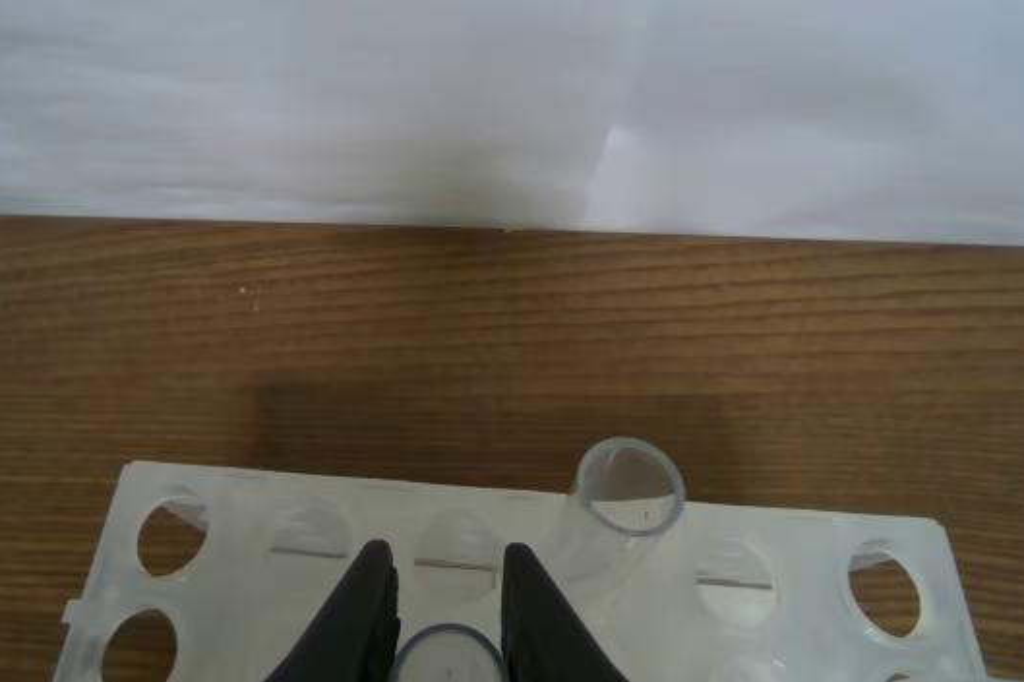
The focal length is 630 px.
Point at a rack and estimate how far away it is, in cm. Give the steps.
Position in the image: (239, 498)
Edge pixels: (88, 579), (957, 579)
Size in the image = 957 - 88 = 869 px
Actual size ~ 18.2 cm
Distance from the camera = focal length * actual size / size in the image = 630 * 18.2 / 869 = 13.2 cm
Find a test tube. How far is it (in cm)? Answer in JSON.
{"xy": [450, 665], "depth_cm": 8.5}
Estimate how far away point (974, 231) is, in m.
0.272
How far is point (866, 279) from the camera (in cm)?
27.1
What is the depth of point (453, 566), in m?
0.129
